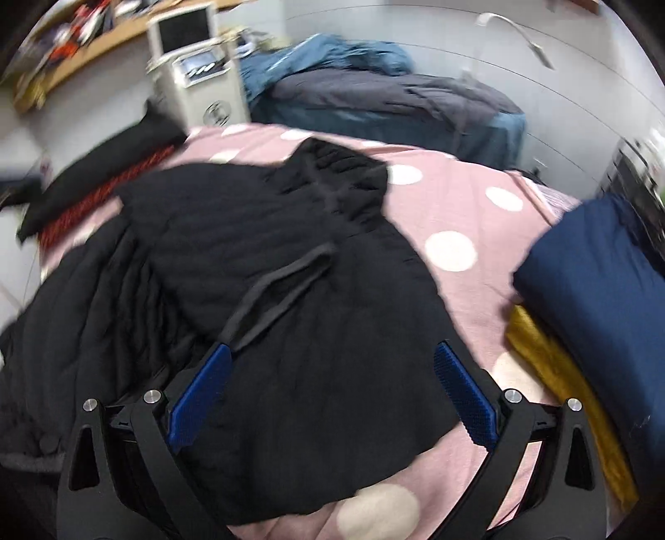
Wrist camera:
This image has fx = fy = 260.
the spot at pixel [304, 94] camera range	1.065 m.
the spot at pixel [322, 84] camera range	1.012 m.
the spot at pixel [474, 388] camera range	0.072 m.
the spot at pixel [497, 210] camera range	0.356 m.
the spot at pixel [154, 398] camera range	0.061 m.
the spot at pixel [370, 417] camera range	0.161 m.
